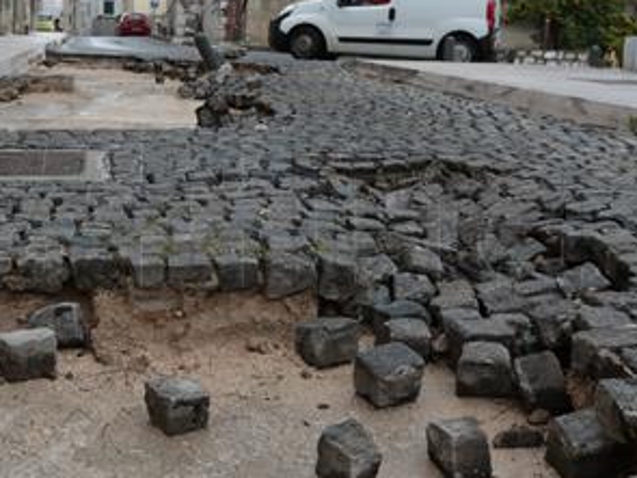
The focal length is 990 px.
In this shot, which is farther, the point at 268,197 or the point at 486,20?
the point at 486,20

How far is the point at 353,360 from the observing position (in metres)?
2.77

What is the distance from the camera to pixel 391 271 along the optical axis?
3.18 m

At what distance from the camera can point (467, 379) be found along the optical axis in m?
2.62

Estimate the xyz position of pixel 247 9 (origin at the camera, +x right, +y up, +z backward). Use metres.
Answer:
(-2.13, 6.75, -28.84)

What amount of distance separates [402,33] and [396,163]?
13.1 m

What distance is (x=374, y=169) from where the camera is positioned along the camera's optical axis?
5.03m

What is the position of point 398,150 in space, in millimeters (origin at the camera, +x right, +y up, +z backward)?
(439, 500, -5593)

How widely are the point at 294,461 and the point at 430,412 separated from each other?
42 centimetres

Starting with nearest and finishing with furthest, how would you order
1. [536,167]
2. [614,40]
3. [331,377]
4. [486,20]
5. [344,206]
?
[331,377] → [344,206] → [536,167] → [486,20] → [614,40]

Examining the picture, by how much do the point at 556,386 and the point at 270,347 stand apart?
0.79 metres

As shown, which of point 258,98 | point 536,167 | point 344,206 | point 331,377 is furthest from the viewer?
point 258,98

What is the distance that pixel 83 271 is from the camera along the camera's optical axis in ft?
9.43

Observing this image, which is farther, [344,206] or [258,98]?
[258,98]

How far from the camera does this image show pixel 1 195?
3.85 m

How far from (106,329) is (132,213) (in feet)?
2.96

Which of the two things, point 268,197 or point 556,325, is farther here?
point 268,197

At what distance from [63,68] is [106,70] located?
1.96 feet

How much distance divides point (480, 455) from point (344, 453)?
0.31m

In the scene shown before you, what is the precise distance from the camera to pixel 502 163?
210 inches

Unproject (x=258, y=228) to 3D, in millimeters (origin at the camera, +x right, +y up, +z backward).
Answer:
(-215, 39, -3440)

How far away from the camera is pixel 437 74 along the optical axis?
12.2 m

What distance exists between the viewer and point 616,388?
228 cm
